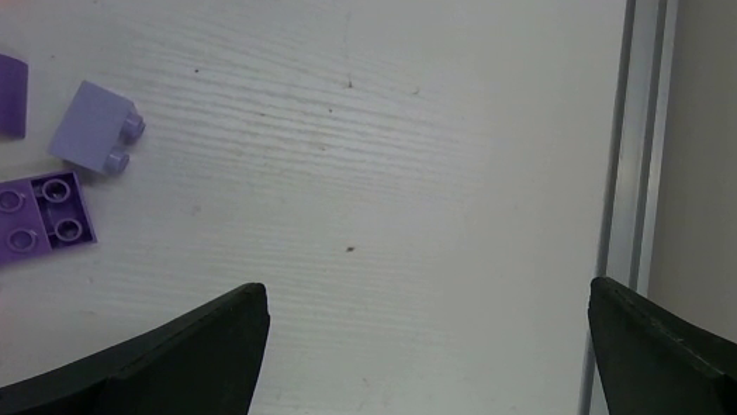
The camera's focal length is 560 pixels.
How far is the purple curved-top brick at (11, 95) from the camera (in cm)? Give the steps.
Actual span ≈ 3.1 cm
Endpoints: (11, 58), (11, 135)
Span in the image = 135 − 58 = 77 px
Distance from the camera = focal length × actual span / span in the image = 560 × 3.1 / 77 = 22.5 cm
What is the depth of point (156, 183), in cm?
25.3
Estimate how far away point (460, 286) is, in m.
0.320
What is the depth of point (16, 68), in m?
0.224
